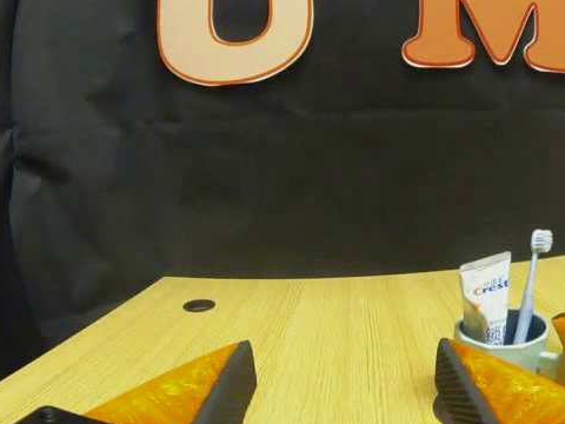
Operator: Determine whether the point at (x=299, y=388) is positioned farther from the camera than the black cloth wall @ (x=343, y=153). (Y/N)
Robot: N
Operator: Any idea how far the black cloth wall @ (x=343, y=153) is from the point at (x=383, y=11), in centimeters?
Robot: ~27.5 cm
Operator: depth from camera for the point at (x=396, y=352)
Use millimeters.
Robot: Maybe 457 mm.
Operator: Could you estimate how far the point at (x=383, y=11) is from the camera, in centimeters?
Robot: The point at (x=383, y=11) sits about 49.5 cm away.
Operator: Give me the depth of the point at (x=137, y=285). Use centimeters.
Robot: Around 72.5 cm.
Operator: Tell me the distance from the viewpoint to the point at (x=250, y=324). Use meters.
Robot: Looks like 0.570 m.
